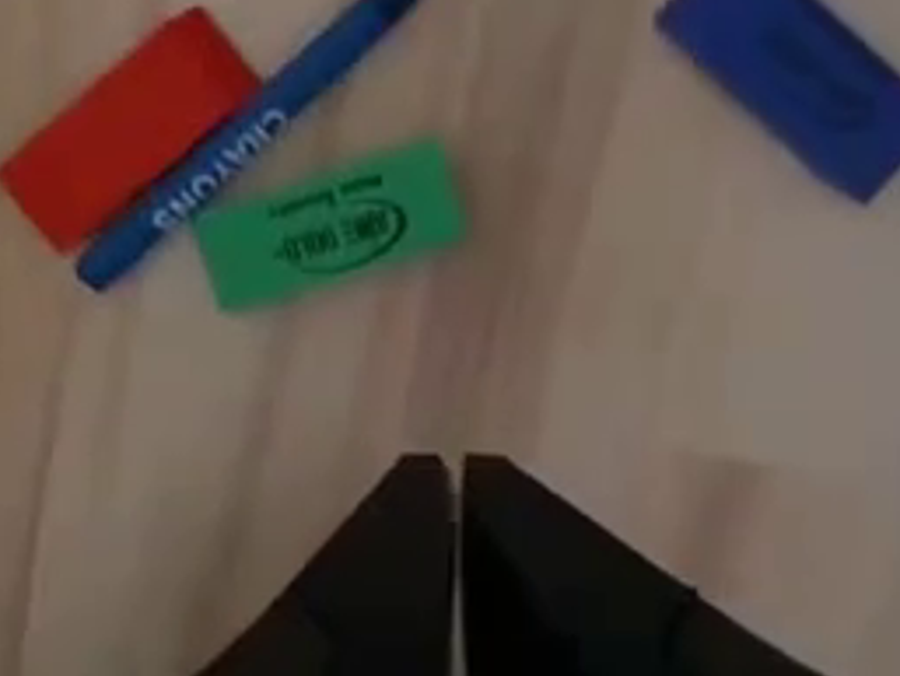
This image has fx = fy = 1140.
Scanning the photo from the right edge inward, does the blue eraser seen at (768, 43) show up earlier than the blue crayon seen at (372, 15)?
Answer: yes
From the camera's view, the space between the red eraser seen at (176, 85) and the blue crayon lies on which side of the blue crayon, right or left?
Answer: left
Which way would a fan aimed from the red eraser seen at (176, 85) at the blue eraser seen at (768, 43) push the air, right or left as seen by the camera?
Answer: right
